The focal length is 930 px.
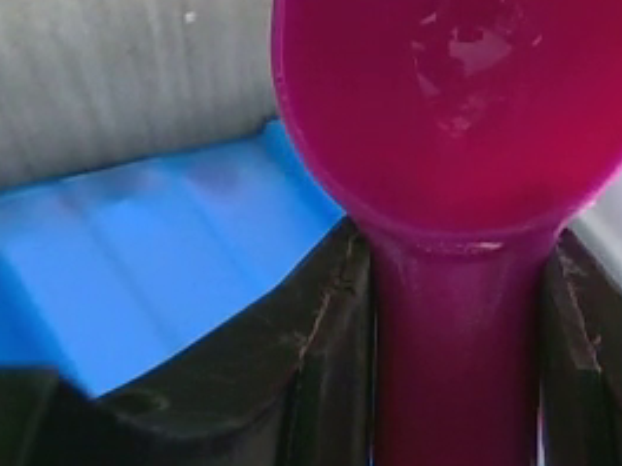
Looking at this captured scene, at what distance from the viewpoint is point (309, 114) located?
0.397 feet

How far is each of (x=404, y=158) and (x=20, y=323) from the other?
170 mm

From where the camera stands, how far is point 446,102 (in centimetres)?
11.6

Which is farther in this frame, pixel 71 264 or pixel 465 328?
pixel 71 264

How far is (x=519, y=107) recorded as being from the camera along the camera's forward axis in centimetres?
11.5

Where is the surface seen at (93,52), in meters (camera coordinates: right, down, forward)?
(-0.062, -0.052, 0.276)

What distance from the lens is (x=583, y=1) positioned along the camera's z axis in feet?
0.366

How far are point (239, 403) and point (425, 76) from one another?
58 mm

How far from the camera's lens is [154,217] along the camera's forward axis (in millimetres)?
317

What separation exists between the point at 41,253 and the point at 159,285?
35mm

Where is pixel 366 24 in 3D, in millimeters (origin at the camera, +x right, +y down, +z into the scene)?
(7, -27, 117)

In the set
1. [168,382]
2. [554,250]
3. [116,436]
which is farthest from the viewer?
[554,250]

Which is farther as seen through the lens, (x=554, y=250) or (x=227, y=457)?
(x=554, y=250)

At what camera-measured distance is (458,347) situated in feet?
0.403

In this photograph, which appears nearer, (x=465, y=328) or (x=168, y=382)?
(x=168, y=382)

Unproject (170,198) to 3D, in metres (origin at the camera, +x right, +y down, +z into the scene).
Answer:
(-0.046, -0.012, 0.326)

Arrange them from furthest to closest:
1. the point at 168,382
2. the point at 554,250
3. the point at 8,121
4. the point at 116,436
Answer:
the point at 8,121
the point at 554,250
the point at 168,382
the point at 116,436

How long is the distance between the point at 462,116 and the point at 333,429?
1.85 inches

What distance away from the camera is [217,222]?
0.327 meters

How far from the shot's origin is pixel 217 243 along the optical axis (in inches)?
12.61

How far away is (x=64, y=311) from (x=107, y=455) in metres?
0.242

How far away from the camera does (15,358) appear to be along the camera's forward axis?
0.254 metres

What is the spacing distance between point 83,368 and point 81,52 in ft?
0.287
